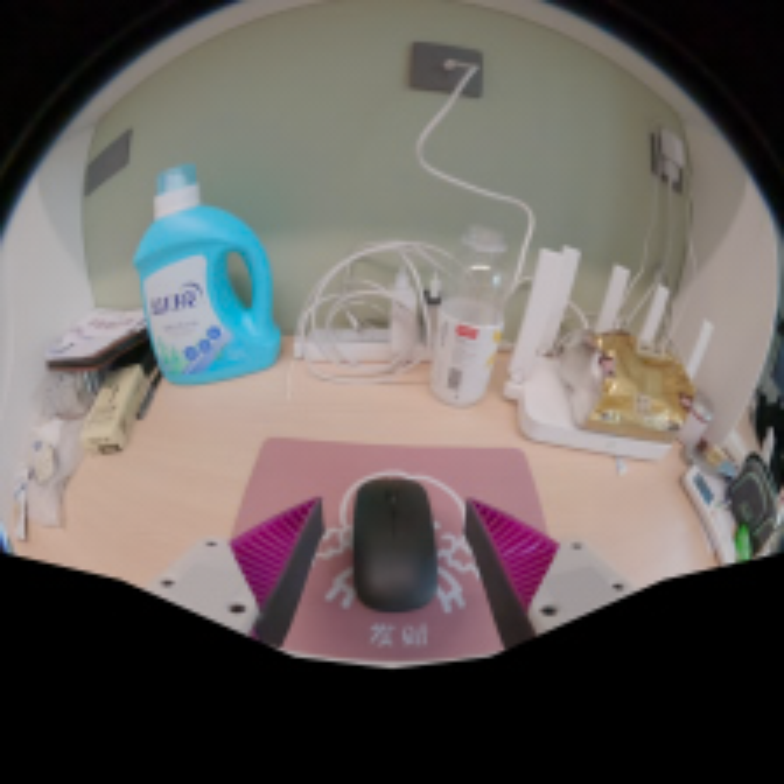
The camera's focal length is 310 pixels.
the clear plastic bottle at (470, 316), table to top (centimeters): 18.2
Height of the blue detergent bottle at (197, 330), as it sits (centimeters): 25.6
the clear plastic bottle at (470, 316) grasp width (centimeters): 6.0
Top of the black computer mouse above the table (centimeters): 3.5
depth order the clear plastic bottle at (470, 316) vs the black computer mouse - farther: clear plastic bottle
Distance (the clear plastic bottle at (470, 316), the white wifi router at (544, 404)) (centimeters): 12.4
